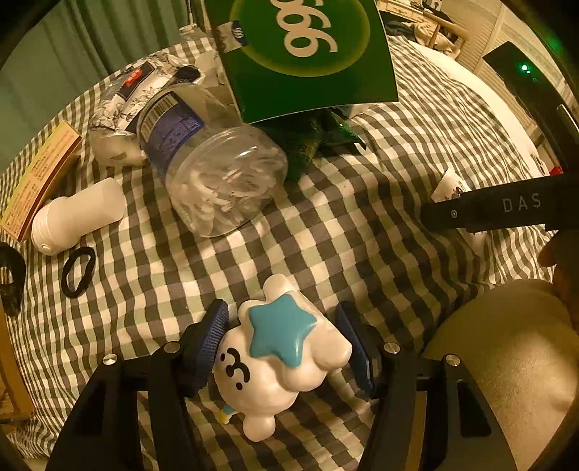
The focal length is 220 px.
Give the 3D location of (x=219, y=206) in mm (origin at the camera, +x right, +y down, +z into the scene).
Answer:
(-32, -22, 113)

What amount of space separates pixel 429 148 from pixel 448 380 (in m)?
0.19

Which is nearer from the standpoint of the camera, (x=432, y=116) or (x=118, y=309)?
(x=118, y=309)

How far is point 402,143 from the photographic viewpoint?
6.02 inches

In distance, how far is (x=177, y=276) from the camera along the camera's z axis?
12.8 cm

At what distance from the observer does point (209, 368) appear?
0.262ft

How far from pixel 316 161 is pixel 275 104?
74 mm

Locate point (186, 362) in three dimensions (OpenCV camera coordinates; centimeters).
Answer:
(-3.5, 4.2, 6.9)

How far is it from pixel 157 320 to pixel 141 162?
0.12 meters

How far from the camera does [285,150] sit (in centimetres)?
12.4

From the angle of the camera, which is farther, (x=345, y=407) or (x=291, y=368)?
(x=345, y=407)

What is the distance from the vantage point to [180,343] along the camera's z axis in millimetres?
79

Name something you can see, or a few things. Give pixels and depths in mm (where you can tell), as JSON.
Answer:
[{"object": "orange box", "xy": [36, 181]}, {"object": "clear plastic jar", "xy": [217, 170]}, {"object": "white bottle", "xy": [76, 217]}, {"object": "floral pack", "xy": [144, 94], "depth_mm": 134}, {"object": "green box", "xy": [307, 61], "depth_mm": 70}, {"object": "black hair tie", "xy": [77, 270]}]

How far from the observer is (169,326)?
0.12 metres

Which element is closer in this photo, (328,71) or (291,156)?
(328,71)

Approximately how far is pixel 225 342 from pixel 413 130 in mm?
226

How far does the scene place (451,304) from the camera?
0.12 m

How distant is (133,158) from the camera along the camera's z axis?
142mm
